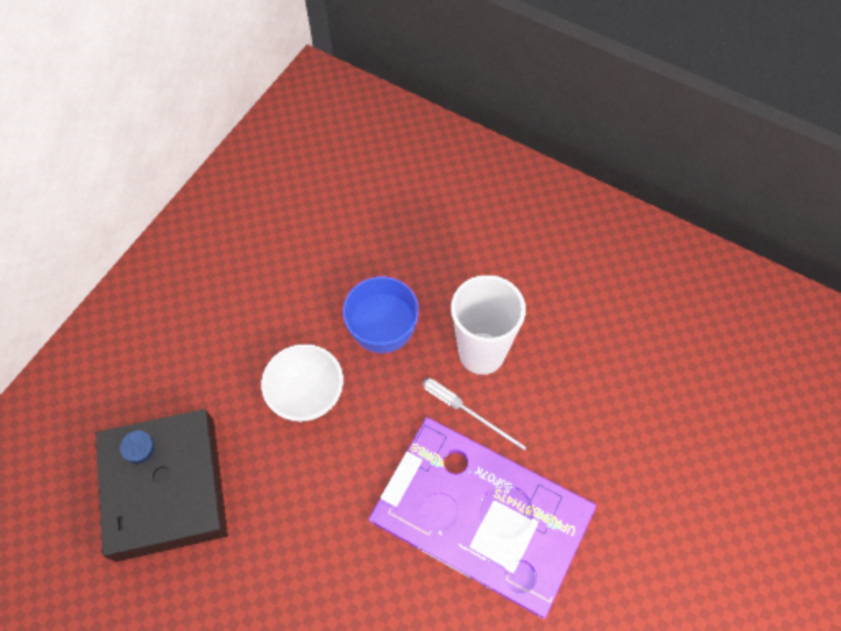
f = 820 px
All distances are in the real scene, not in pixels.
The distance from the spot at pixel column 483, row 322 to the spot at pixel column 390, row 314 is 11 centimeters.
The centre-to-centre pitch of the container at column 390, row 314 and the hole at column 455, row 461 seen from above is 18 centimeters.
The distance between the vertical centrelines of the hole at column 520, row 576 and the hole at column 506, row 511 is 6 centimeters.
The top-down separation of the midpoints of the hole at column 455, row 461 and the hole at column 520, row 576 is 13 centimeters.
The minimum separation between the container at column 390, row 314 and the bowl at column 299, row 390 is 3 centimeters.
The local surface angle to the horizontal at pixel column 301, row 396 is 0°.
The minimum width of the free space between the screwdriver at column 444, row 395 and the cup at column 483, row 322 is 3 centimeters.
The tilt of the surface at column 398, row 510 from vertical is 90°.
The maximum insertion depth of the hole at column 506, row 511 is 1 centimeter.
